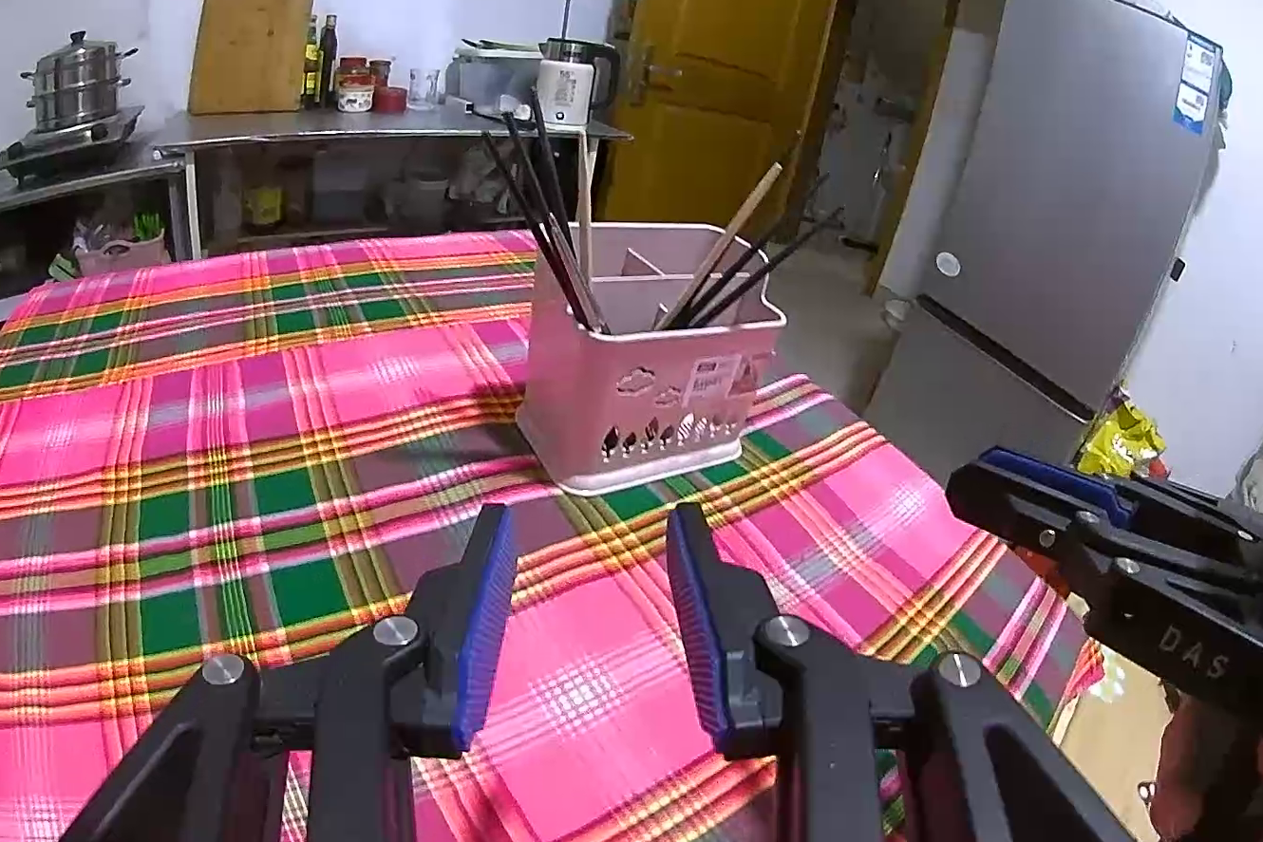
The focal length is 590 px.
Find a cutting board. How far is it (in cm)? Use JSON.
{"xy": [252, 32], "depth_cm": 115.4}
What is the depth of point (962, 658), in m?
0.065
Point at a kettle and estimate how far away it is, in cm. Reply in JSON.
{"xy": [568, 87], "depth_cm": 133.5}
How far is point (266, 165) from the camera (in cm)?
131.3
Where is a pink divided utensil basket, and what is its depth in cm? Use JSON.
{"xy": [637, 405], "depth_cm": 34.2}
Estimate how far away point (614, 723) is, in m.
0.229
